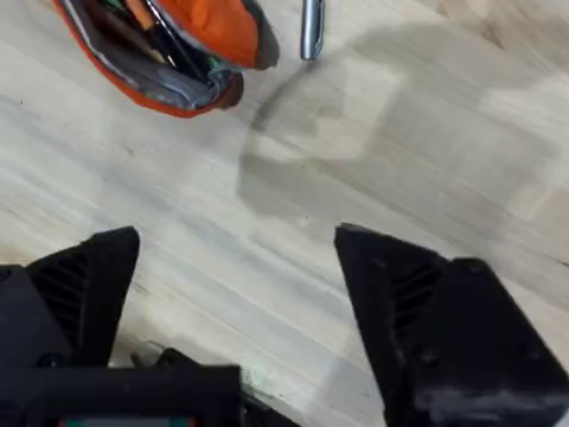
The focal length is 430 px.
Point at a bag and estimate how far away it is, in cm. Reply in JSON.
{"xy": [183, 83], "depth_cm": 31.2}
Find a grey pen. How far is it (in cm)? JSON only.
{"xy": [312, 37], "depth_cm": 31.5}
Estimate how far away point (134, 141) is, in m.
0.39
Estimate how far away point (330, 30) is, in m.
0.32
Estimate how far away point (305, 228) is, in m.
0.38
